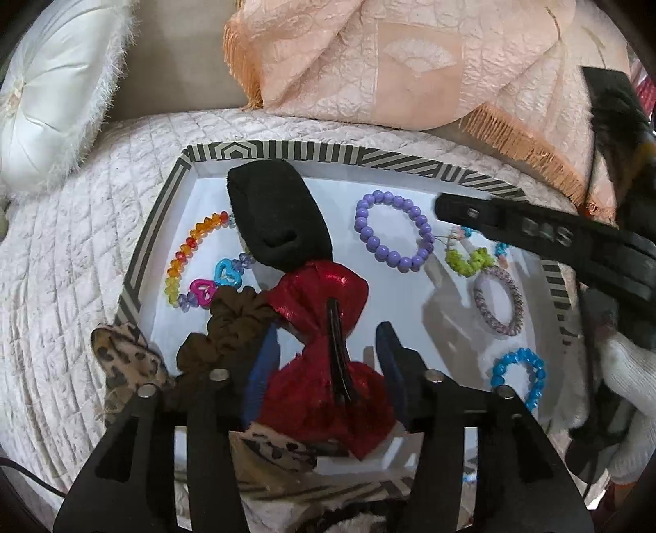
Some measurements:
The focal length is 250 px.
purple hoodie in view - False
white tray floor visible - True
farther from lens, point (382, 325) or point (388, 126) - Point (388, 126)
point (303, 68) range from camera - 216 millimetres
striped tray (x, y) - (287, 151)
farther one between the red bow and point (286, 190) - Point (286, 190)
